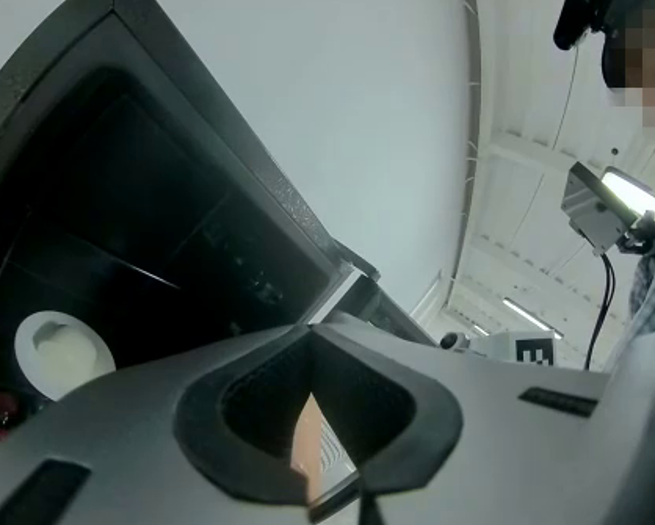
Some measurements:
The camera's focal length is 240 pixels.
Quick one: depth of the spot at pixel (289, 275)? (Unit: cm)
Answer: 28.8
Estimate the distance from the camera to the spot at pixel (163, 85). (Unit: cm)
Answer: 8.0
the depth at the spot at pixel (463, 55)? (Unit: cm)
Answer: 99.4
From the camera, how far is the spot at pixel (275, 191)? (Unit: cm)
Answer: 16.6
